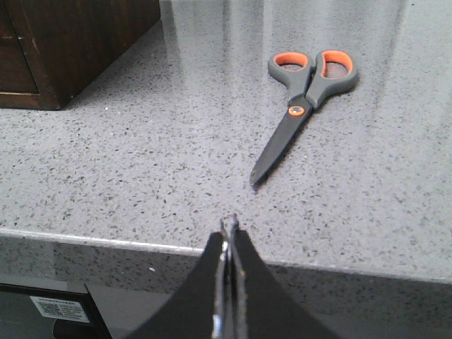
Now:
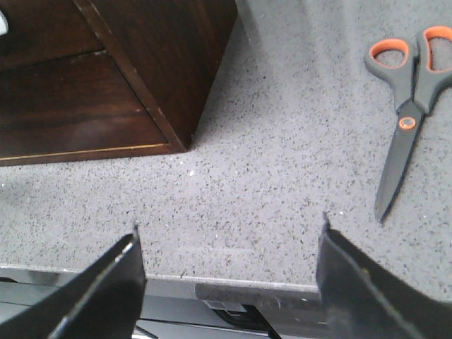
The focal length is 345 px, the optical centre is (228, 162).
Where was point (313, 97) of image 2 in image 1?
[214, 86]
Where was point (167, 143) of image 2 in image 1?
[37, 93]
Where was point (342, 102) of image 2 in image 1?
[240, 93]
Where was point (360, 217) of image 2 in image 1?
[235, 183]
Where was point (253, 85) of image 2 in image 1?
[157, 68]
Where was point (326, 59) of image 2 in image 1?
[234, 62]
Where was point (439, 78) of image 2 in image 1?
[330, 82]
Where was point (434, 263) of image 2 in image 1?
[301, 229]
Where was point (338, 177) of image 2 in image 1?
[221, 149]
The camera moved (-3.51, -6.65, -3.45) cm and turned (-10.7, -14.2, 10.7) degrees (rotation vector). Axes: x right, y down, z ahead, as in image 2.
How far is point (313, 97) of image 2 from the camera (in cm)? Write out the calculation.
In image 1: (214, 86)
Lens distortion: small
Without the rotation = (214, 86) rotated by (10.7, 14.2, -10.7) degrees = (281, 9)
Disparity in y = 9 - 97 = -88 px
Pixels from centre = 9 - 162 = -153 px
Depth = (focal length · move down - pixels from centre · move ahead) / disparity = (345 · (-6.65) - (-153) · (-3.45)) / (-88) = (-2294.25 - 527.85) / (-88) = -2822.1 / (-88) = 32.1 cm
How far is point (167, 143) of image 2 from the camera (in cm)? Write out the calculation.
In image 1: (37, 93)
Lens distortion: small
Without the rotation = (37, 93) rotated by (10.7, 14.2, -10.7) degrees = (117, 61)
Disparity in y = 61 - 143 = -82 px
Pixels from centre = 61 - 162 = -101 px
Depth = (focal length · move down - pixels from centre · move ahead) / disparity = (345 · (-6.65) - (-101) · (-3.45)) / (-82) = (-2294.25 - 348.45) / (-82) = -2642.7 / (-82) = 32.2 cm
